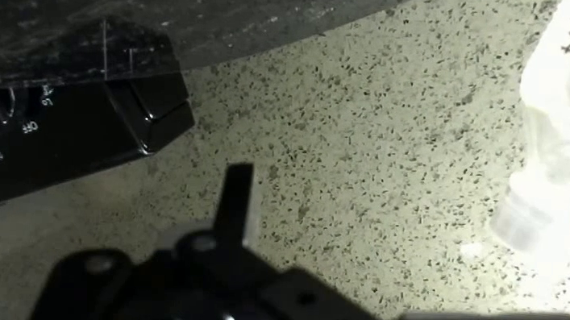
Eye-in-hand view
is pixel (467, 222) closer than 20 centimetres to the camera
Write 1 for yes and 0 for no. 0
